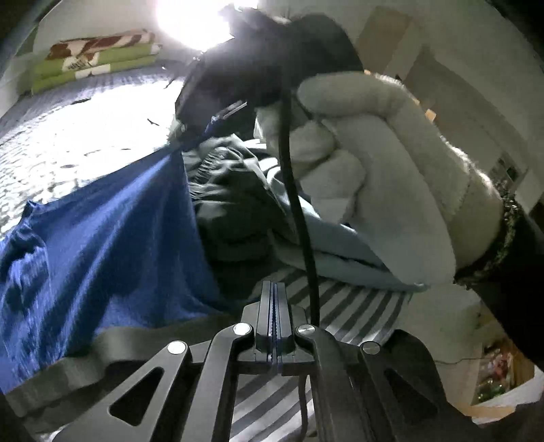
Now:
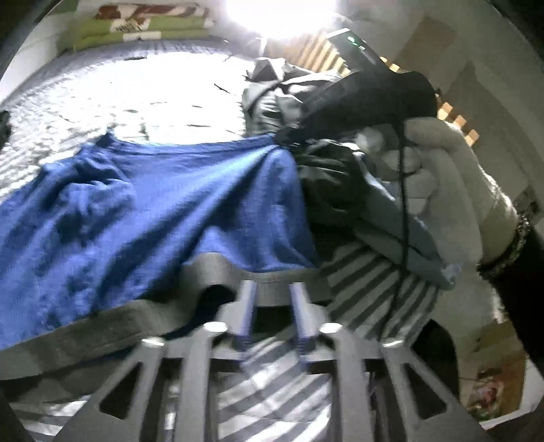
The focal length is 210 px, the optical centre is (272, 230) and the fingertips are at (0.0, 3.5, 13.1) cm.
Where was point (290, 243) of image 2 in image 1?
[192, 291]
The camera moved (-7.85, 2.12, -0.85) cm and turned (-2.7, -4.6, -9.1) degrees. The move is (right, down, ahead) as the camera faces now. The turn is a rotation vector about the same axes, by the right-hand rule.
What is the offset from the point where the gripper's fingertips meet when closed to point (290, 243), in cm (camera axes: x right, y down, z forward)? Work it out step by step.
In image 1: (192, 291)
Lens distortion: too large to triangulate
Depth by eye ≈ 17.8 cm
Right of the camera = (x - centre x) * depth / focal length = (290 - 272) * 17.8 / 210 = 1.5 cm
Down from the camera = (y - centre y) * depth / focal length = (243 - 230) * 17.8 / 210 = 1.1 cm
Offset = (right, down, depth) - fingertips = (1.5, 1.1, 17.8) - (0.0, 3.5, 13.1) = (1.5, -2.4, 4.7) cm
Would the fingertips close on that exact spot? no
